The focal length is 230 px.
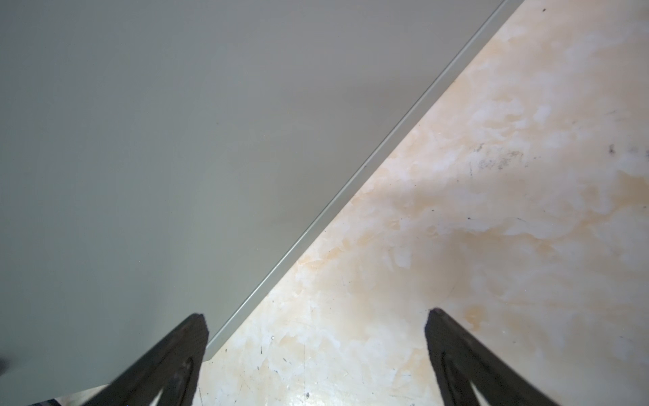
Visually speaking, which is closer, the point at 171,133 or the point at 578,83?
the point at 171,133

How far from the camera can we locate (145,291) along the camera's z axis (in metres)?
0.148

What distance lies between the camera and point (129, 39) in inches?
3.07

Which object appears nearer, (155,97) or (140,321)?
(155,97)

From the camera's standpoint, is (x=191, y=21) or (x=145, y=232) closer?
(x=191, y=21)

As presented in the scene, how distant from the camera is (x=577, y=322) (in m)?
0.128

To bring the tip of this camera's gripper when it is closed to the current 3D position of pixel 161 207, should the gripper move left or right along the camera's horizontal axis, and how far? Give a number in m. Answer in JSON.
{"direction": "left", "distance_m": 0.080}

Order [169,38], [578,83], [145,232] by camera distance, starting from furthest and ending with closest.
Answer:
[578,83] > [145,232] > [169,38]

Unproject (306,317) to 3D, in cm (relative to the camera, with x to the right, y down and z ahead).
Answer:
(-0.8, 10.9, 21.1)

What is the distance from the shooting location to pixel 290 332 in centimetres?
21.4

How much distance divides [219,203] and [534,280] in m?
0.201

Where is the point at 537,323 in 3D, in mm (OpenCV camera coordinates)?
(133, 74, 136)

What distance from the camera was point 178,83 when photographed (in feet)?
0.305

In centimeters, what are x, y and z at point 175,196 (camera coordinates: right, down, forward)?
(-7.4, 0.2, 12.1)

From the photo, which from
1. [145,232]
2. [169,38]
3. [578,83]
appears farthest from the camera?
[578,83]

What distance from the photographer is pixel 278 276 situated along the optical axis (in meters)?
0.232

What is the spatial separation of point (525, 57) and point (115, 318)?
35.0 centimetres

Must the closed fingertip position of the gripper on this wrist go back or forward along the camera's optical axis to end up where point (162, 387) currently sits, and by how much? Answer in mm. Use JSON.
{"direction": "back", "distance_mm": 25}

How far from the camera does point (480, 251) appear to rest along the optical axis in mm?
160

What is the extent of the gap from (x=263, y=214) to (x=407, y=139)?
0.146m

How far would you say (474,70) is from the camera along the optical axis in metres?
0.201

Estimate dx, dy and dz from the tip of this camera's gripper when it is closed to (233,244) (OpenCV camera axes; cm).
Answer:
(-6.0, -1.4, 7.5)

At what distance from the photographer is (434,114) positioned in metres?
0.207

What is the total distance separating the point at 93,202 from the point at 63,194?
0.033 feet

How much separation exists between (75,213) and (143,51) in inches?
2.86

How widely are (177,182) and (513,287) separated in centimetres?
21.0

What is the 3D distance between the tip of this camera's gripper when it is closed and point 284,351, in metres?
0.149
